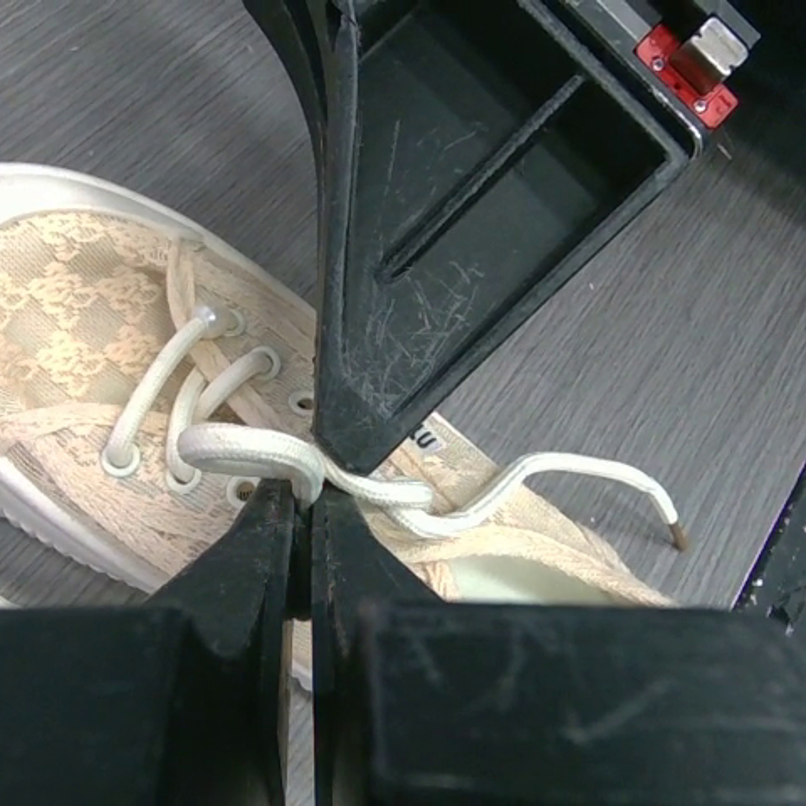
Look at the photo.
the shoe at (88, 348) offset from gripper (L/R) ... left 0.057 meters
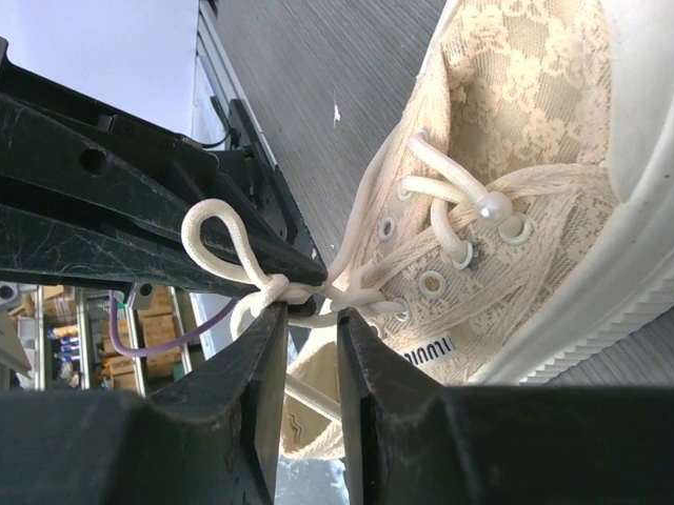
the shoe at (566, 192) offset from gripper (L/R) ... right 0.060 meters
